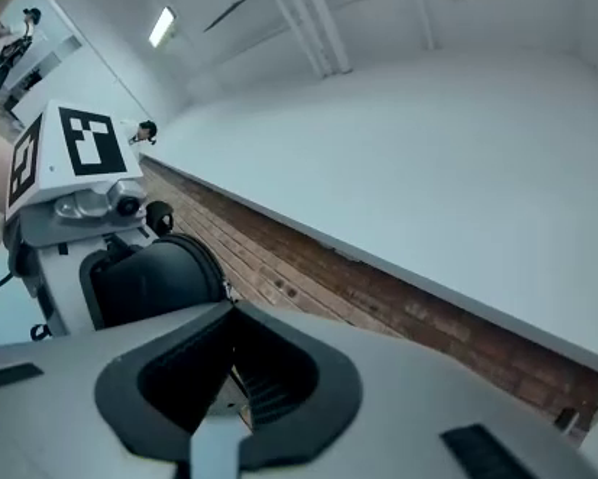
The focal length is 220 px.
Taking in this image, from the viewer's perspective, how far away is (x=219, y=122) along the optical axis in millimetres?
2193

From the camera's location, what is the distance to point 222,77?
9.046 feet

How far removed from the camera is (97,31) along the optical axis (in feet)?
5.849

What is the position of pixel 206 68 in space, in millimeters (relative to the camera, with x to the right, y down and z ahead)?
(-1405, -2847, 2735)

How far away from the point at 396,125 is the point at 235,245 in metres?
1.040

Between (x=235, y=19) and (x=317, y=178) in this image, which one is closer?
(x=317, y=178)

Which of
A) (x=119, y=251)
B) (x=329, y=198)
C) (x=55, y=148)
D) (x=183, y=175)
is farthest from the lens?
(x=183, y=175)

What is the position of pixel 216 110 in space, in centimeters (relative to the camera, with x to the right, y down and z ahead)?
(-108.6, -180.2, 256.8)

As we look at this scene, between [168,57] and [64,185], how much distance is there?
5025 mm

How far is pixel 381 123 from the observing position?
3.491 ft

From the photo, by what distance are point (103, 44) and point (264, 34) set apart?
3499 mm

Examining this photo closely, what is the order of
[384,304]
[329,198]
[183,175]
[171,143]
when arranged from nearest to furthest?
[384,304] → [329,198] → [183,175] → [171,143]

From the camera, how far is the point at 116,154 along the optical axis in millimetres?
114

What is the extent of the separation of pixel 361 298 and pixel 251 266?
51.2cm

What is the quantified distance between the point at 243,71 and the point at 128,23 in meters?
2.999

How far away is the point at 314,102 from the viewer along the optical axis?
1.513 metres

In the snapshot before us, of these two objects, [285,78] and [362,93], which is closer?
[362,93]

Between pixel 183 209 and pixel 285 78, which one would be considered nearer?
pixel 183 209

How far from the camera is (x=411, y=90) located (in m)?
1.121

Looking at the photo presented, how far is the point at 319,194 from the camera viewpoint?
0.969m

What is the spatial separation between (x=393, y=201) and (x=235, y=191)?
2.848 feet

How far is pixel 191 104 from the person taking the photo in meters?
3.667

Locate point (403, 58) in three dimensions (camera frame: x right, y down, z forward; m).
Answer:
(0.919, -1.347, 1.385)
